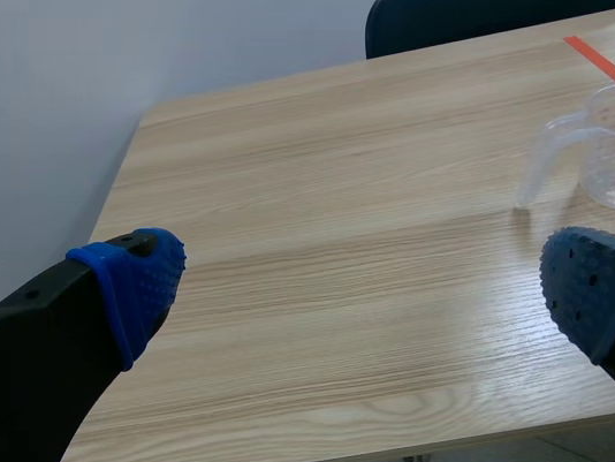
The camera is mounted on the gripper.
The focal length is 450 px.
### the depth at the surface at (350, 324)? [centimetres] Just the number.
36.8

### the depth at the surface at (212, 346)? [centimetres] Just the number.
38.0

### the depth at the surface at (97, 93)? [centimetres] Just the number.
64.9

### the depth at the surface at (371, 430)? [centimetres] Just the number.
30.4

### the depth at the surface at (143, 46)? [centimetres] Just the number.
69.2

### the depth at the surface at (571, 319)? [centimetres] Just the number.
9.4

